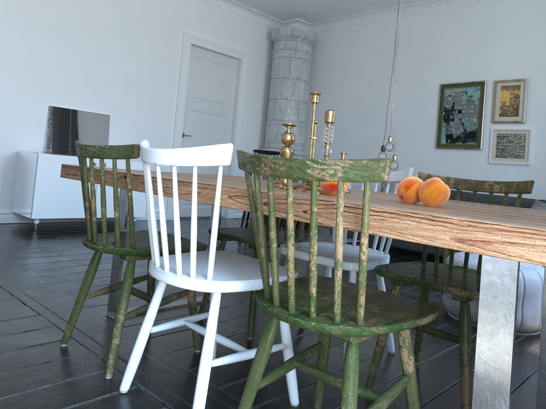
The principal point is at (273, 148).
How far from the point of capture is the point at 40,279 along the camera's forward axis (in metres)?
2.80

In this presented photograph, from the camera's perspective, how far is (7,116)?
15.4 ft

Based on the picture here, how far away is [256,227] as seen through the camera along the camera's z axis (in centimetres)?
126

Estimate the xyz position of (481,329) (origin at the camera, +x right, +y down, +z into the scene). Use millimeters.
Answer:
(493, 430, 1113)

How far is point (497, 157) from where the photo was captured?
211 inches

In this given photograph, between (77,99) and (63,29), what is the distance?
0.76 metres

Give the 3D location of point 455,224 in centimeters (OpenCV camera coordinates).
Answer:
(36, 15, 92)

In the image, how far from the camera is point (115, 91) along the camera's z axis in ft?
18.1

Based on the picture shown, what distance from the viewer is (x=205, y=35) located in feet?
21.2

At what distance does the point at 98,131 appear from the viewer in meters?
5.37

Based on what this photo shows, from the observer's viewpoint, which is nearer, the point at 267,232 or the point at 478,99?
the point at 267,232

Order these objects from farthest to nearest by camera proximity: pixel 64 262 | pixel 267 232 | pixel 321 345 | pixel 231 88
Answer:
1. pixel 231 88
2. pixel 64 262
3. pixel 267 232
4. pixel 321 345

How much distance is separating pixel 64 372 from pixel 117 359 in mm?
196

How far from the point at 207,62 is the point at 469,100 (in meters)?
3.47

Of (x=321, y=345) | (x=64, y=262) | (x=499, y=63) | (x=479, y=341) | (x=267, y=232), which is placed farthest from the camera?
(x=499, y=63)

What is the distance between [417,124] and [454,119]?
0.49m

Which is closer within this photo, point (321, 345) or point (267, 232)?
point (321, 345)

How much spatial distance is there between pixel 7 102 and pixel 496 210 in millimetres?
4689

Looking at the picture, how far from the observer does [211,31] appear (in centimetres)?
654

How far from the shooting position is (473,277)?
176 centimetres

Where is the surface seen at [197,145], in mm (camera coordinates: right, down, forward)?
(-1050, -41, 6486)

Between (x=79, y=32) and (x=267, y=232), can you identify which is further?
(x=79, y=32)

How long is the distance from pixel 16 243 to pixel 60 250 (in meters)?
0.44
